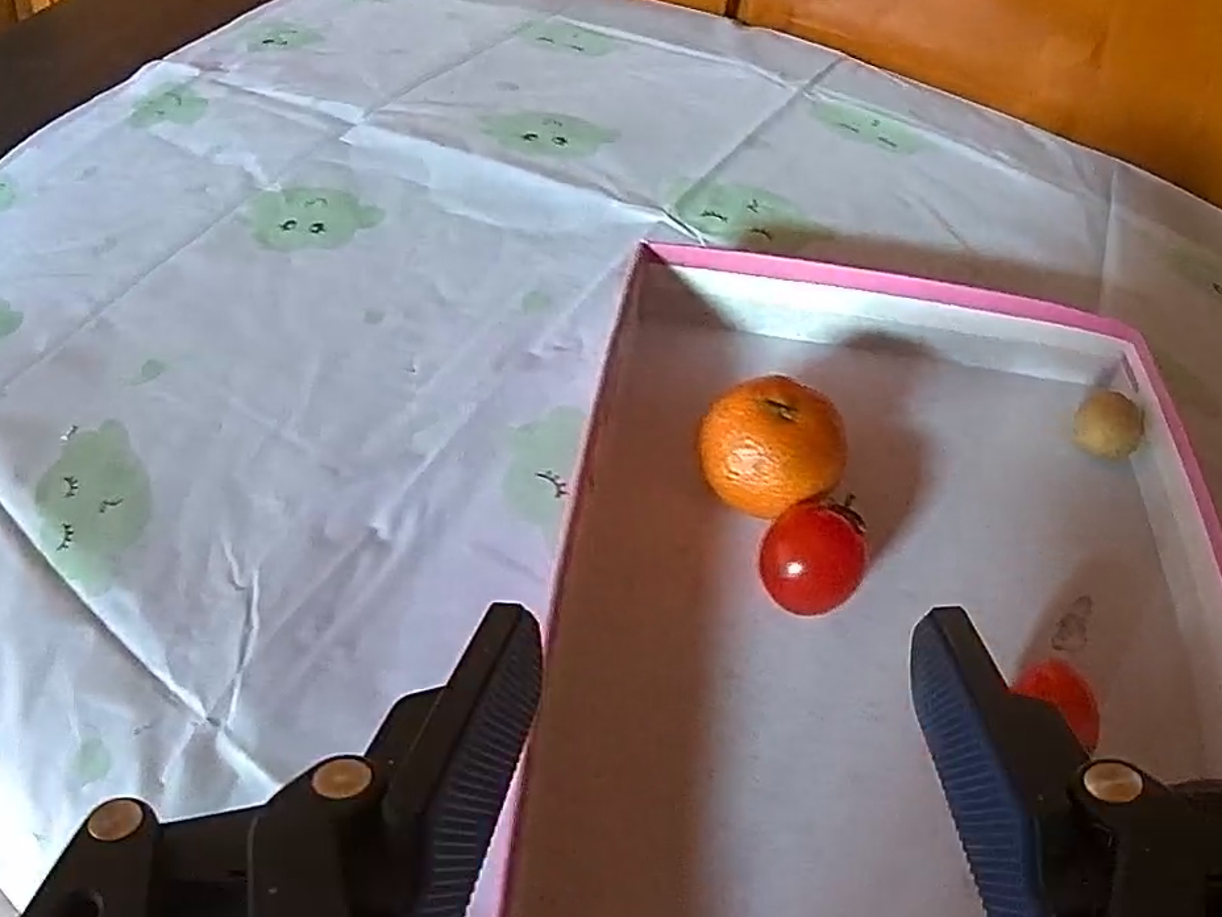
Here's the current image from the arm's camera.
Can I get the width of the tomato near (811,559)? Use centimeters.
2.8
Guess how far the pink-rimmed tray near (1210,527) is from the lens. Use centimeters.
21.1
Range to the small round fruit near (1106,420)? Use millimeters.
250
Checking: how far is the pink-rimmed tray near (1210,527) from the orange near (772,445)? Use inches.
5.4
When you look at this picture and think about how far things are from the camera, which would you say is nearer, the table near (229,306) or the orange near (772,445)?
orange
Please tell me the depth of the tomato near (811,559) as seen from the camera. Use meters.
0.193
